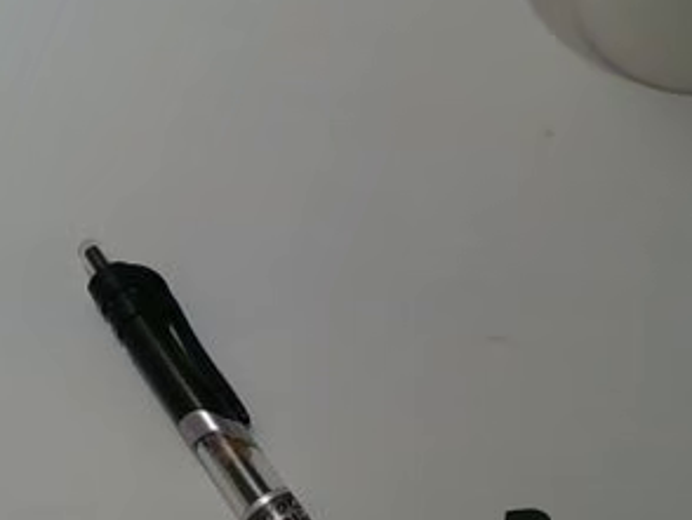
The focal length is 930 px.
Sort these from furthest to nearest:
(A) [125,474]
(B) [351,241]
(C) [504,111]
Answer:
(C) [504,111] > (B) [351,241] > (A) [125,474]

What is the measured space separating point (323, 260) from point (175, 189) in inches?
1.57

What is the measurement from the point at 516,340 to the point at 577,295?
0.066 feet

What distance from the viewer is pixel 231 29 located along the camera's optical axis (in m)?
0.248

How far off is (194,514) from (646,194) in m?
0.136

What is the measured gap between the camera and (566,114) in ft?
0.809

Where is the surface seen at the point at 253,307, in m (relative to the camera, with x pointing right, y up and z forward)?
(-0.021, -0.011, 0.210)

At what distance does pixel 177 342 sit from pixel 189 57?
3.31 inches

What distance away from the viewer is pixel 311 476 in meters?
0.193

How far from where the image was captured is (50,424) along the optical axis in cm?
19.2

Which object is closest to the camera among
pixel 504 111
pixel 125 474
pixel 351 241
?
pixel 125 474

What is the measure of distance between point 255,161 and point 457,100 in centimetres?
5.7

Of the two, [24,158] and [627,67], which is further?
[627,67]

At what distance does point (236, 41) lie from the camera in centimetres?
24.7

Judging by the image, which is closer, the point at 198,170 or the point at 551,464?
the point at 551,464

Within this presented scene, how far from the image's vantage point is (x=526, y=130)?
9.54 inches

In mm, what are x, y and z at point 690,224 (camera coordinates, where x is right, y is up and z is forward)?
(86, 9, 236)

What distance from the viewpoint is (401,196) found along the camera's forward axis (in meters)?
0.229

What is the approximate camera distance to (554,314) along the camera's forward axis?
0.218m

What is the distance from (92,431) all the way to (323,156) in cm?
8.7

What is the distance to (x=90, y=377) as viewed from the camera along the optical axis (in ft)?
0.651

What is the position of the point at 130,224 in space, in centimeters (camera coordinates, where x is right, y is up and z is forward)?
(-5.1, 0.8, 21.6)

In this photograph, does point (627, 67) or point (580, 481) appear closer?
point (580, 481)
